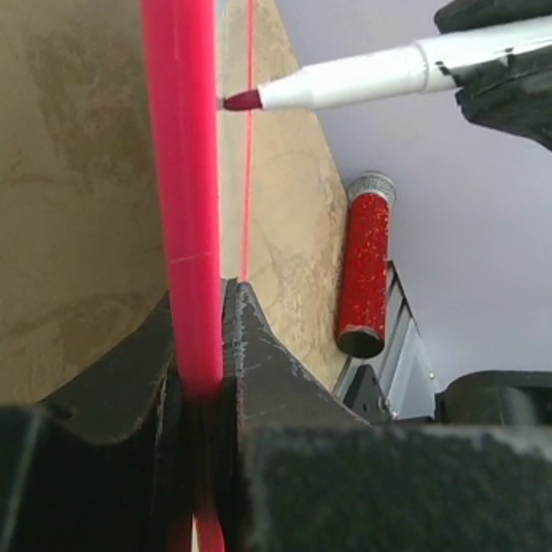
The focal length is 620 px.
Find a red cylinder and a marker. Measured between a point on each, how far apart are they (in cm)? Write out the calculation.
Red cylinder: at (360, 333), depth ~ 51.5 cm
Marker: at (431, 64), depth ~ 10.5 cm
Gap in the image plane ~ 14.9 cm
Depth gap = 51.5 - 10.5 = 41.0 cm
Straight-line distance = sqrt(gap in the image plane**2 + depth gap**2) = sqrt(14.9**2 + 41.0**2) = 43.6 cm
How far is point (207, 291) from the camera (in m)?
0.076
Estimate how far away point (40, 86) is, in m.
0.287
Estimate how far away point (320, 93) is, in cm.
10.5
